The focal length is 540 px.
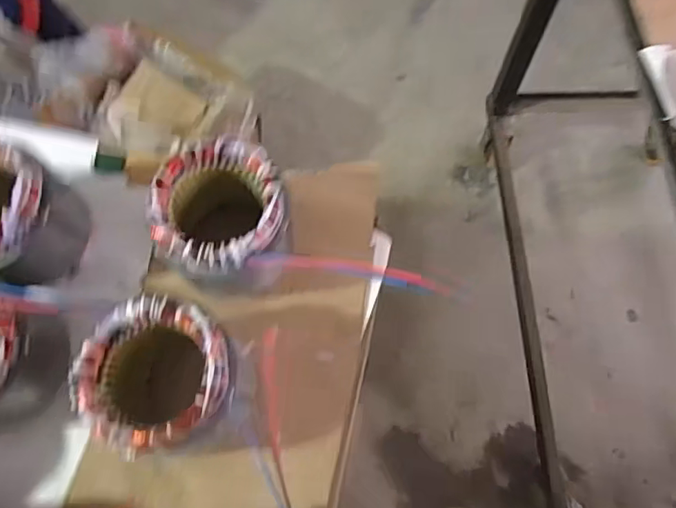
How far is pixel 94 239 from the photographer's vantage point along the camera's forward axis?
71.1 centimetres

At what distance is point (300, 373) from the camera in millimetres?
642

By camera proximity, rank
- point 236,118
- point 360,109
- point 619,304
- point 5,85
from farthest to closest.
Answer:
point 5,85
point 360,109
point 619,304
point 236,118

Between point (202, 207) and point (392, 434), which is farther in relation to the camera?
point (392, 434)

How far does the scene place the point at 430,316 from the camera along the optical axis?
4.642 feet

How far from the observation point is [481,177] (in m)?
1.611

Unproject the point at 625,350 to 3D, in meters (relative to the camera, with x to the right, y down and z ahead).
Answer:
(0.747, 0.250, 1.398)

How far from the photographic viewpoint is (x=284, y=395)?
0.630 metres

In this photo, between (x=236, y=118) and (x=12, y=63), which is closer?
(x=236, y=118)

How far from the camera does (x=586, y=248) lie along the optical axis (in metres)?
1.531

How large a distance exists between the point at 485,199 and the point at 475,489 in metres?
0.793

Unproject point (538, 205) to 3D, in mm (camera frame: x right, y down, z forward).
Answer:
(607, -147, 1629)

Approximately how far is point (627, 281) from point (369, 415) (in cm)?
80.2

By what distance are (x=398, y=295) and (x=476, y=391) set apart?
1.036 ft

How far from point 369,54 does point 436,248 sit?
2.251 feet

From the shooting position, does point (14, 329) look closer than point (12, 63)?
Yes

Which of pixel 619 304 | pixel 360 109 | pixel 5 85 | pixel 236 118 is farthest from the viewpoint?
pixel 5 85

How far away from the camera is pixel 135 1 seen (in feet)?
7.025

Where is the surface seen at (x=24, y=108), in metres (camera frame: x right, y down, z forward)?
(-1.061, -0.494, 1.818)

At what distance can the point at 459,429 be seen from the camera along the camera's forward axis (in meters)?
1.359

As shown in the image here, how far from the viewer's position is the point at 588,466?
1.271 m

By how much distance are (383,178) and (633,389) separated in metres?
0.984

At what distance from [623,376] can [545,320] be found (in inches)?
9.07
